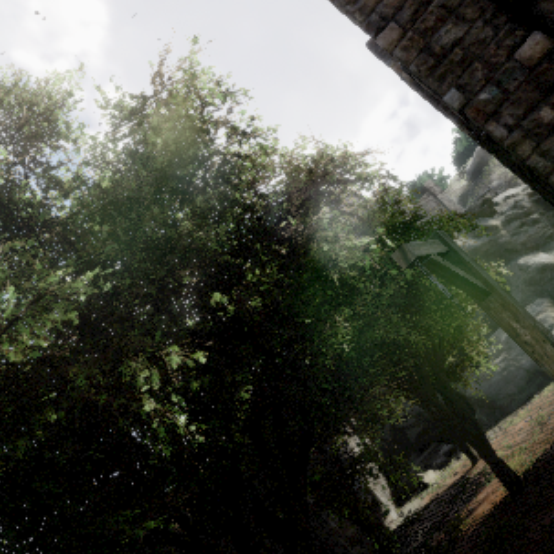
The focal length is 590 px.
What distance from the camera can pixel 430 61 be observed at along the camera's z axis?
7694 mm

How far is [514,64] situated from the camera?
285 inches

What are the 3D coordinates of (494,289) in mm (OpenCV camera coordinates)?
(2426, 72, 6839)

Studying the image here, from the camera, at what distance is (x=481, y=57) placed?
7395 mm

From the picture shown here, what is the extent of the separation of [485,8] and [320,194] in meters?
5.60

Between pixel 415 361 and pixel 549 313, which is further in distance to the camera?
pixel 549 313

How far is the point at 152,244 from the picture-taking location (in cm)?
864

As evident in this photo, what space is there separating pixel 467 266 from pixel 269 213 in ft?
15.8

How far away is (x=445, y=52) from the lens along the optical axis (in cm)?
760

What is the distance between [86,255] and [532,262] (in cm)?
3147

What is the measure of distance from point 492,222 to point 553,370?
33.8 meters

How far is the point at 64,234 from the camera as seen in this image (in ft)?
34.5

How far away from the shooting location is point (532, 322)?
6.71 m

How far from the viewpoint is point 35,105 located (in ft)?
36.3

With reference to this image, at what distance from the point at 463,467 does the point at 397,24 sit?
83.8 ft

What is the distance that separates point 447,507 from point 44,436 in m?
21.2

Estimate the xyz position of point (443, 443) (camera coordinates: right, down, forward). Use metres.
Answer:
(9.29, 8.91, 36.00)

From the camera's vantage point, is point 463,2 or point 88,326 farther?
point 88,326

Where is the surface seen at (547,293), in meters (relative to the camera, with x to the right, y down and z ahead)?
(15.46, 0.56, 35.19)

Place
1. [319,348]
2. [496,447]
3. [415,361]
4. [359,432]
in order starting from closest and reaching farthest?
[319,348] → [359,432] → [415,361] → [496,447]

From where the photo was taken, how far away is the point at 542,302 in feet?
111

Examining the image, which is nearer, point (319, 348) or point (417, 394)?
point (319, 348)

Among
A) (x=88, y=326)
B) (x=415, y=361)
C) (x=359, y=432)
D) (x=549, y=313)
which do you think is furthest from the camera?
(x=549, y=313)
